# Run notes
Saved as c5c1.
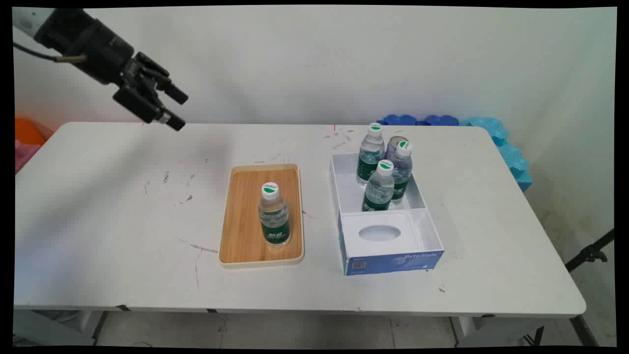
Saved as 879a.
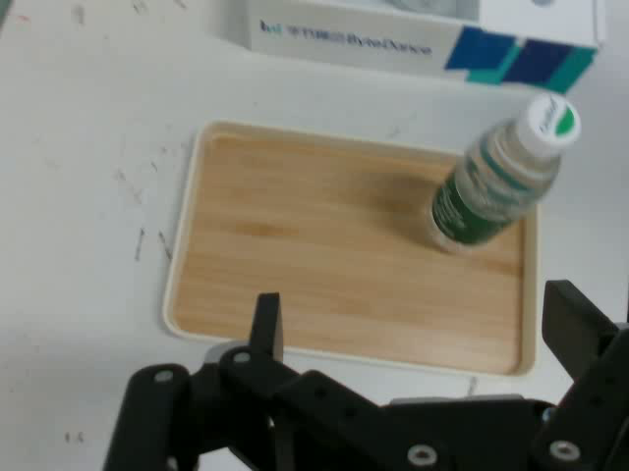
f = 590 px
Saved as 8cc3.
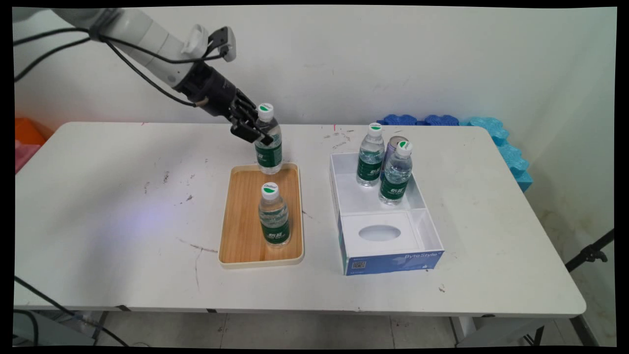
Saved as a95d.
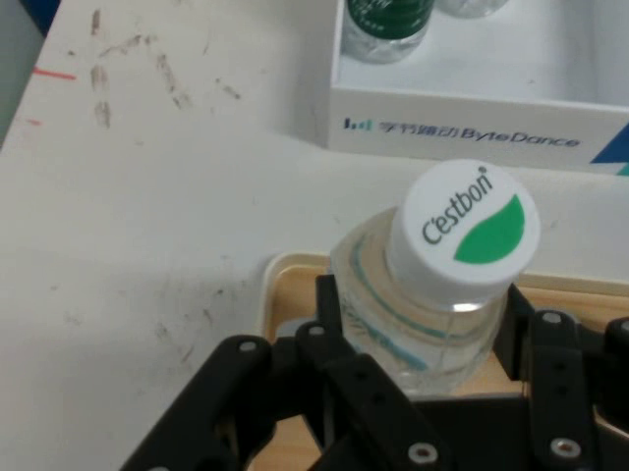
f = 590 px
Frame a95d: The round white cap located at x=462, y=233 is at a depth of 142 mm.
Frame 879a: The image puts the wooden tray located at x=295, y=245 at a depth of 502 mm.
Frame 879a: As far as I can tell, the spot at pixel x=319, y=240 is 505 mm from the camera.
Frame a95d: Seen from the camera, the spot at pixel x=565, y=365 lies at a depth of 118 mm.
